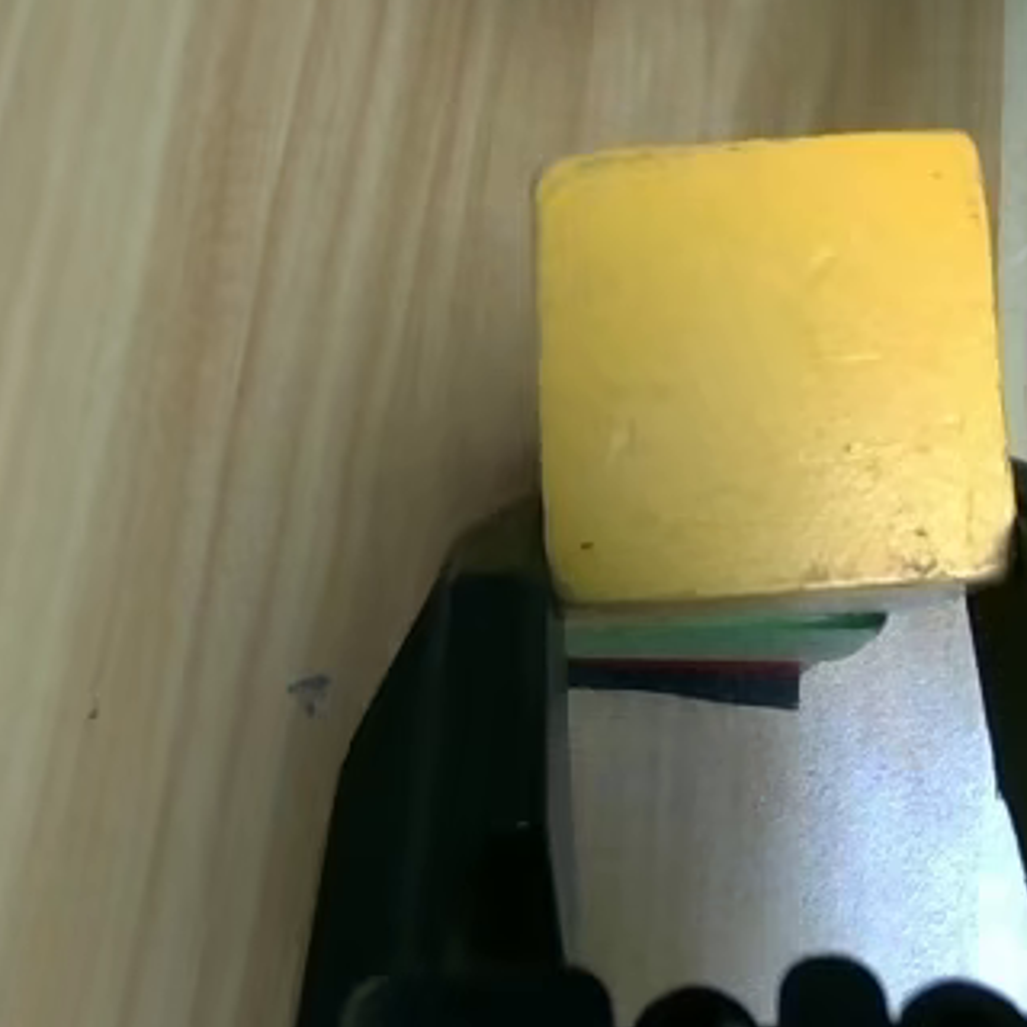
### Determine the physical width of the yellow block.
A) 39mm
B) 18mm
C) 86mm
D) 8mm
A) 39mm

